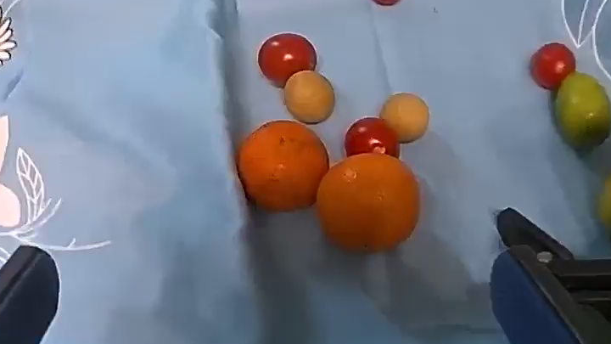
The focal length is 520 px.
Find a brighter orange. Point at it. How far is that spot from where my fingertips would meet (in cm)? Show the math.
Where the fingertips would meet: at (280, 239), depth ≈ 13.1 cm
Brighter orange: at (371, 194), depth ≈ 20.7 cm
Ahead = object depth − fingertip depth = 20.7 − 13.1 = 7.6 cm
Right of the fingertips ≈ 3.7 cm
Down from the fingertips ≈ 0.2 cm
Straight-line distance = √(ahead² + right² + down²) = √(7.6² + 3.7² + 0.2²) = 8.5 cm
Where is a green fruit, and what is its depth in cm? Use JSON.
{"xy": [583, 113], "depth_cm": 24.6}
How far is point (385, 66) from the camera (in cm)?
30.5
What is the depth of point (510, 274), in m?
0.099
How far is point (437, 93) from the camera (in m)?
0.290
